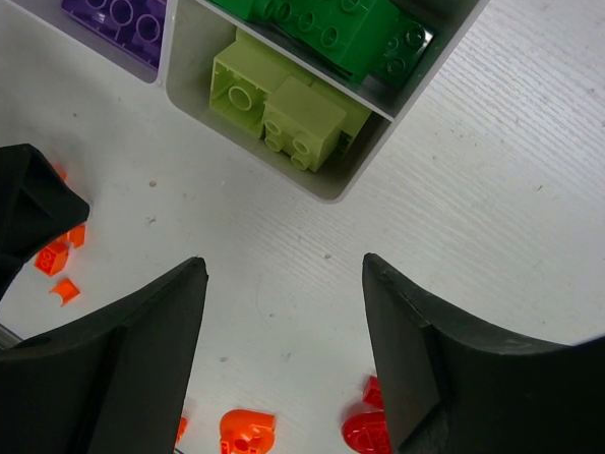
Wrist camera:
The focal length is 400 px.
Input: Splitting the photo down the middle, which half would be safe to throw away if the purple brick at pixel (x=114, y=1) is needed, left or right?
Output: right
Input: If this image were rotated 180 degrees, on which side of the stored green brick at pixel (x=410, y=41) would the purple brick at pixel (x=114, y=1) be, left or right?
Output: right
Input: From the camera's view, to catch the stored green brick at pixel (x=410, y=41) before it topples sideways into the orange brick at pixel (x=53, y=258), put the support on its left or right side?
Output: left
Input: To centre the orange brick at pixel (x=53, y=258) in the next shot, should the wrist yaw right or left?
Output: left
